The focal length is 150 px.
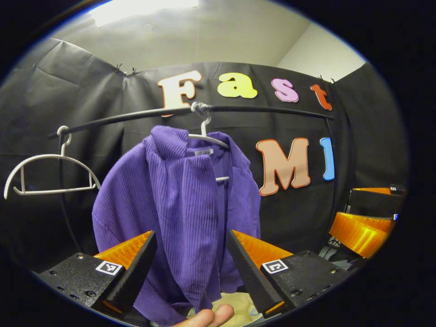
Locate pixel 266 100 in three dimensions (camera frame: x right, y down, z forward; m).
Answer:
(0.295, -0.410, 0.746)

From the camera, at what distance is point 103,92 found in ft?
1.69

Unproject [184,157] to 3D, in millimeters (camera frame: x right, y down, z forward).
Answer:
(-41, -7, 175)

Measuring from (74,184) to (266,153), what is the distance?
0.84 metres

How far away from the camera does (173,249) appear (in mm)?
149

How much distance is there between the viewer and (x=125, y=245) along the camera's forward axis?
0.09 m

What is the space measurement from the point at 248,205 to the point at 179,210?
0.587ft

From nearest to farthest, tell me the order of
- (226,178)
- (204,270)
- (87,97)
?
(204,270) < (226,178) < (87,97)

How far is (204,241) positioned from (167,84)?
91.9 cm

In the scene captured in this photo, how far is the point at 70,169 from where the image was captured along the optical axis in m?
0.32

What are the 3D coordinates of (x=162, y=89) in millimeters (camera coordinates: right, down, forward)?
(-313, -517, 732)

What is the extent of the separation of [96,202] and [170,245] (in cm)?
10.9

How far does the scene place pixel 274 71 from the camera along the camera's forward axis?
2.629ft

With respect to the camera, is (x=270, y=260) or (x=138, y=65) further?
(x=138, y=65)

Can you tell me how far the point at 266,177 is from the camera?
2.208 feet

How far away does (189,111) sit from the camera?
0.29 m

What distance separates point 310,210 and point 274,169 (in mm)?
391

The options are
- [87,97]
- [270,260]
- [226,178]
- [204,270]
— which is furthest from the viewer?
[87,97]

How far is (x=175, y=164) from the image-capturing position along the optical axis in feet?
0.57

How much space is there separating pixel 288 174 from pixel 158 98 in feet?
2.83

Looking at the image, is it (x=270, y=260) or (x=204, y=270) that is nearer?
(x=270, y=260)

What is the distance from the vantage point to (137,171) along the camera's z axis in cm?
16.0
